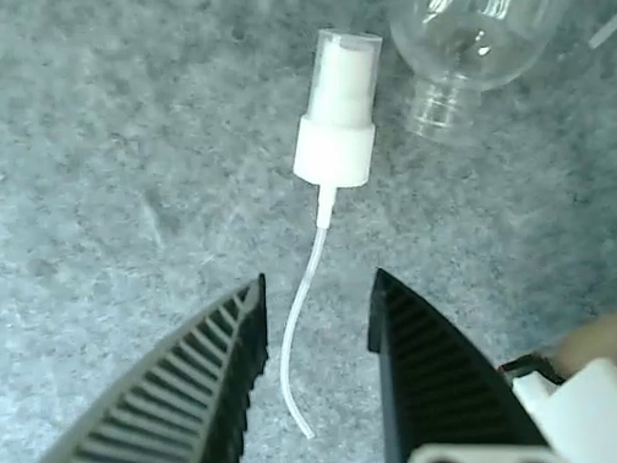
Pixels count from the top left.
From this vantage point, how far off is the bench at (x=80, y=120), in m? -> 0.183 m
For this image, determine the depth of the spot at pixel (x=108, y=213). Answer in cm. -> 19.4 cm
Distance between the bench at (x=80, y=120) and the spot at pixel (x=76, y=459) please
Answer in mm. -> 129 mm
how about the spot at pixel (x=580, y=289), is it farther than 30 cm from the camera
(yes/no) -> No
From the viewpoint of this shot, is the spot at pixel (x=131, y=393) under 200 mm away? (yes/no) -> Yes
